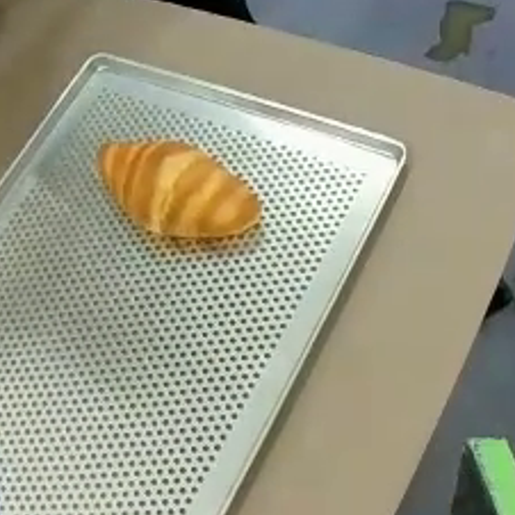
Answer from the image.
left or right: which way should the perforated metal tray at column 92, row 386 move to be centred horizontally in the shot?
right

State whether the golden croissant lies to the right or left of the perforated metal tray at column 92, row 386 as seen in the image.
right

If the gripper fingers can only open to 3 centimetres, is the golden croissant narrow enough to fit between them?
no

